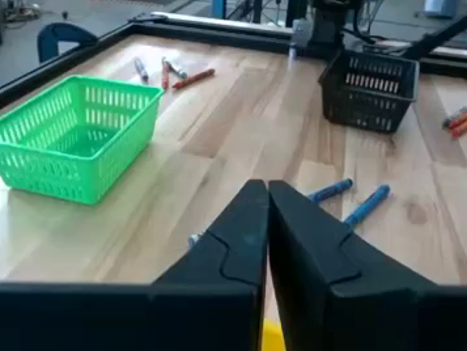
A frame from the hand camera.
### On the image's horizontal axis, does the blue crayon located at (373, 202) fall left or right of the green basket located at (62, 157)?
Right

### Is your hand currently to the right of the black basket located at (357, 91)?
No

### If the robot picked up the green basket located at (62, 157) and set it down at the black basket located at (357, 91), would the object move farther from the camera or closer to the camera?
Farther

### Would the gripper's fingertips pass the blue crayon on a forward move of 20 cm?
No

